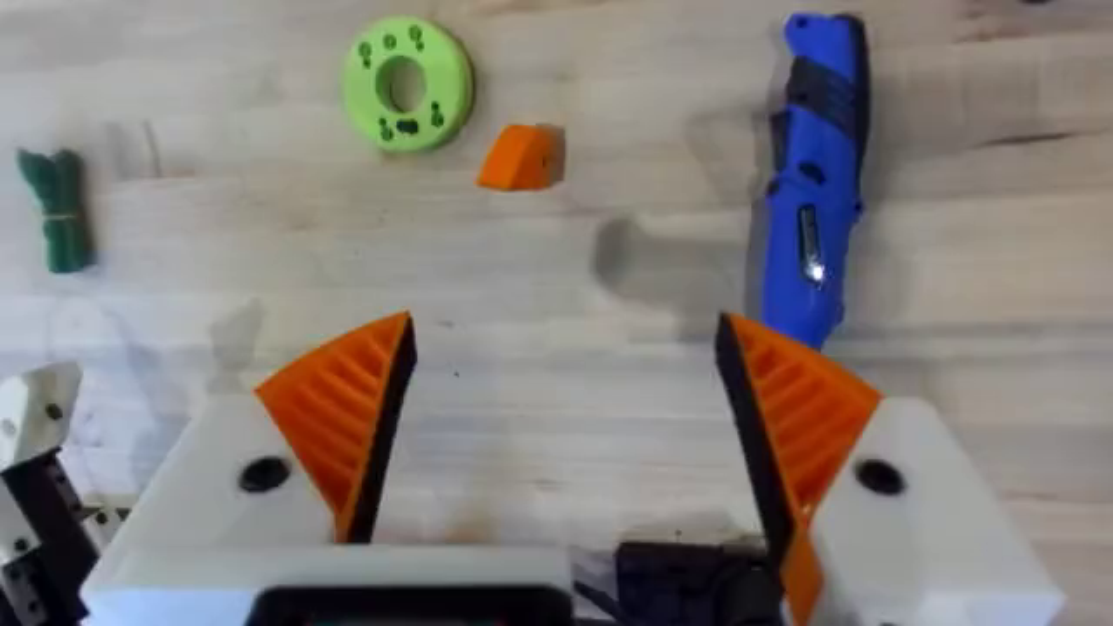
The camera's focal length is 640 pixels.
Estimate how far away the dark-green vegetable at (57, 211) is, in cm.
49.9
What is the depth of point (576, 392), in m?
0.46
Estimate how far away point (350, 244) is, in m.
0.48
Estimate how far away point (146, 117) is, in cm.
49.2
